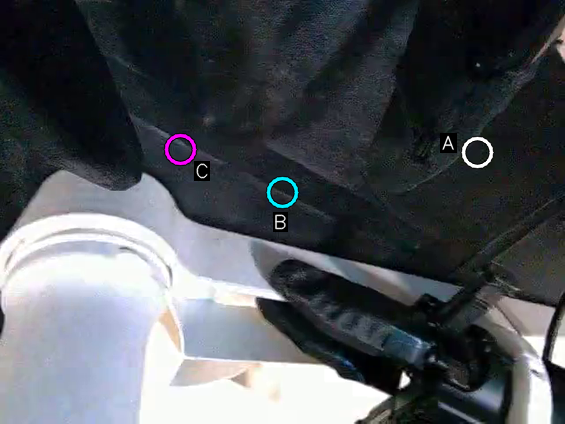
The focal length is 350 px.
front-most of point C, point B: point C
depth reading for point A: 22 centimeters
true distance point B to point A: 12 centimeters
